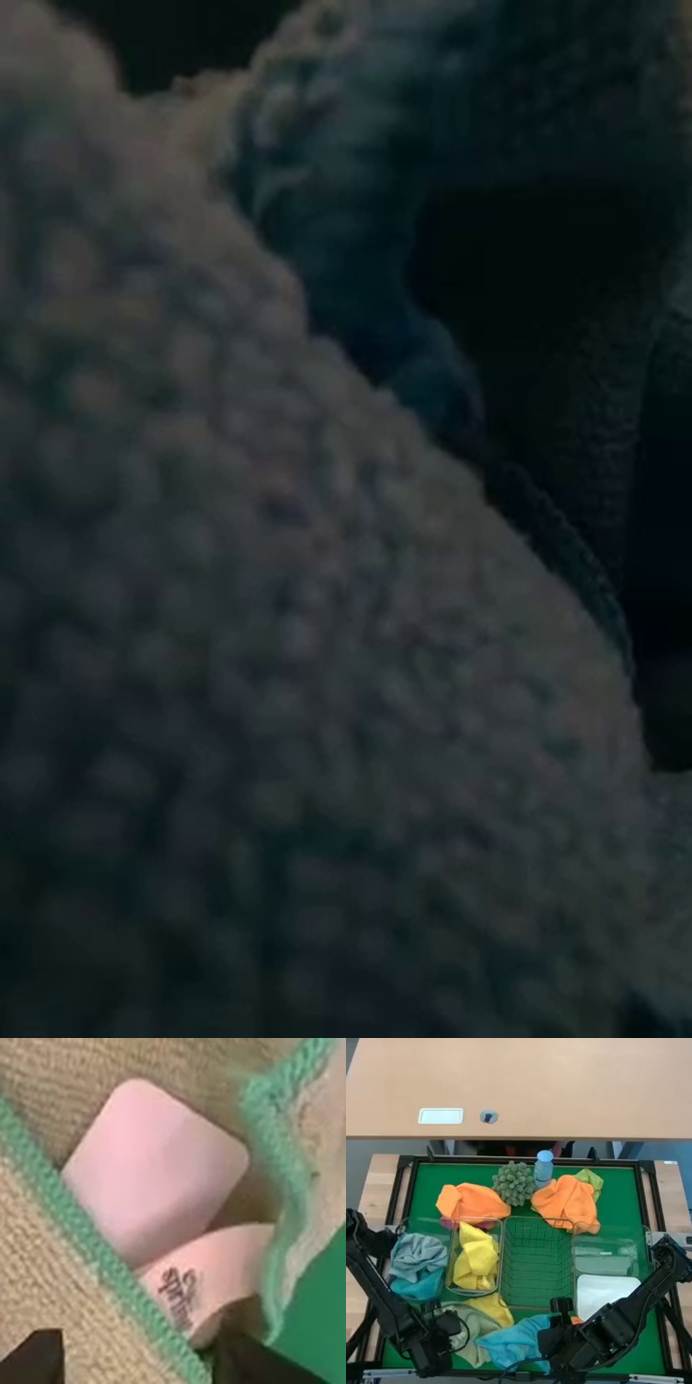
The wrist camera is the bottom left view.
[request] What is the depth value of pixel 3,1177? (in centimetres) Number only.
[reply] 11.2
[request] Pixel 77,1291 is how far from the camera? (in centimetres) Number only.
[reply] 11.9
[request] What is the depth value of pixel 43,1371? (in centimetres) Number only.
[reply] 8.7
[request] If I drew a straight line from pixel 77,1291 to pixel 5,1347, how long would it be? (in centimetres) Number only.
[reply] 1.5
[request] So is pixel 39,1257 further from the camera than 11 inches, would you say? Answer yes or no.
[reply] No
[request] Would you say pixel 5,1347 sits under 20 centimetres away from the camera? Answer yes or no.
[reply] Yes
